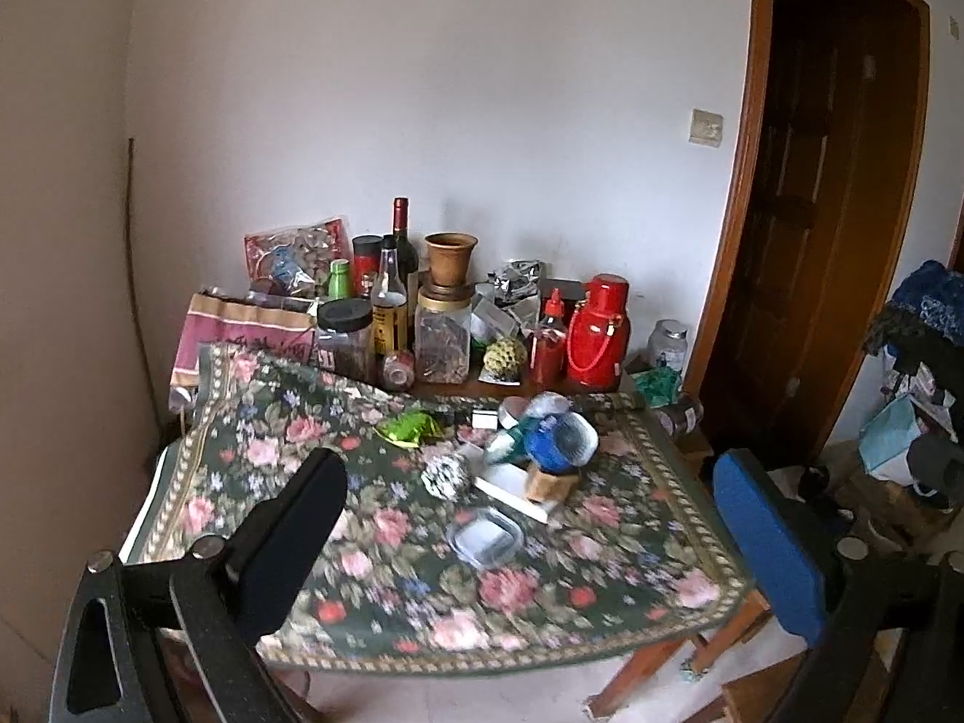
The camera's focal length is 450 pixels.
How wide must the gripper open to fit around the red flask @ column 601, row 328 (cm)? Width-wise, the red flask @ column 601, row 328 comes in at 10.1 centimeters.
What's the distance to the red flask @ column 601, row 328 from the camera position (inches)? The red flask @ column 601, row 328 sits 28.4 inches from the camera.
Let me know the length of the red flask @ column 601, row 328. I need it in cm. Measured along its longest side, the red flask @ column 601, row 328 is about 19.5 centimeters.
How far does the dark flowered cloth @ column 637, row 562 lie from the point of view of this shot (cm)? The depth of the dark flowered cloth @ column 637, row 562 is 44.8 centimeters.
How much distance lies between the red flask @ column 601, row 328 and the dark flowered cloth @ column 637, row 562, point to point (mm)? From the red flask @ column 601, row 328 to the dark flowered cloth @ column 637, row 562 it is 380 millimeters.
